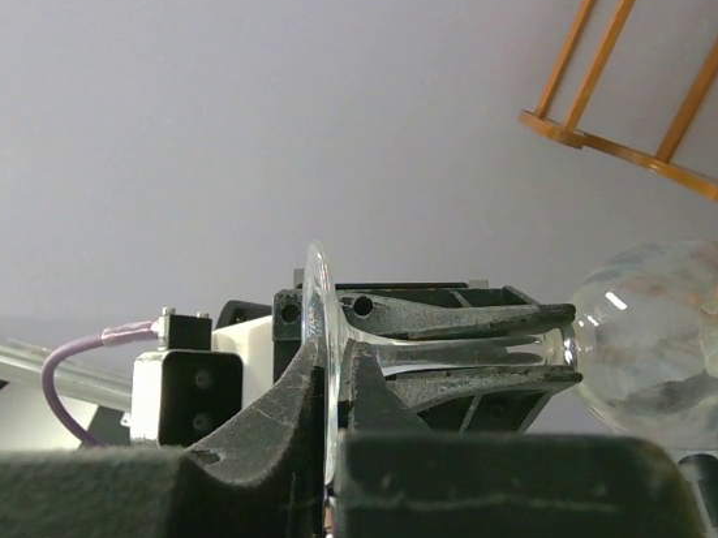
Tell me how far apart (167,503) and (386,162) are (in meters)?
0.594

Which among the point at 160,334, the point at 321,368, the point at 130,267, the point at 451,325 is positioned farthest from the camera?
the point at 130,267

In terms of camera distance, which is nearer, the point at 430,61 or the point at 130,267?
the point at 430,61

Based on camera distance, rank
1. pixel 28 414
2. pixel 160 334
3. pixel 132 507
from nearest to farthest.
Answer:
pixel 132 507, pixel 160 334, pixel 28 414

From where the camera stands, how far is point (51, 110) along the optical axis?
0.609m

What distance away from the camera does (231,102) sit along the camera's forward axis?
59.7 cm

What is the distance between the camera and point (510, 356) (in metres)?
0.185

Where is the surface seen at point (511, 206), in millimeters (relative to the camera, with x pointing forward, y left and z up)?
(622, -168, 69)

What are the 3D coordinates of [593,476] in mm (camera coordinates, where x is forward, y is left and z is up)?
(33, -14, -12)

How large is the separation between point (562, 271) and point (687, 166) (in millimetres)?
167

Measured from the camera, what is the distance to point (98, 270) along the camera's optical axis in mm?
674

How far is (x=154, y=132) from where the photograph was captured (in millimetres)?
612

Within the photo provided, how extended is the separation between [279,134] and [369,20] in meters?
0.147

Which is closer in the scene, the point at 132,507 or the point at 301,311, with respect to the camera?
the point at 132,507

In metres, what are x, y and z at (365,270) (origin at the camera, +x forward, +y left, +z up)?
(0.655, -0.007, -0.002)

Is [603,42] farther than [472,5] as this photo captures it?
No

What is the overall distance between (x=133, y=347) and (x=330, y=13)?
0.458 metres

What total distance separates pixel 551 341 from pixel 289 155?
476 mm

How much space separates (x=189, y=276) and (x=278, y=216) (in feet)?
0.435

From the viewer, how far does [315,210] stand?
63.4 cm

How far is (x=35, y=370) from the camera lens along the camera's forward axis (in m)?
0.695

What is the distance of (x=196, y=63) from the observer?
1.915 feet

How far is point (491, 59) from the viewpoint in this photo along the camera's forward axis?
1.851 ft
